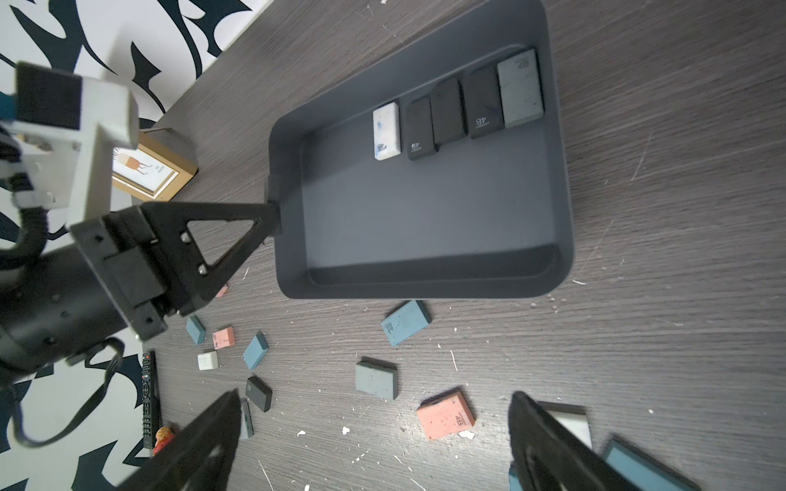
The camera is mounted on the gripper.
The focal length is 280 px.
- Up or down in image to aim the jaws at the dark eraser near <421, 129>: up
- the dark eraser near <421, 129> left-right relation to gripper: right
- in-plane offset from the tool axis to the storage box near <425, 203>: 3.9 centimeters to the right, 0.8 centimeters up
- fingers to the dark eraser near <421, 129> forward along the approach axis: 20.1 centimeters
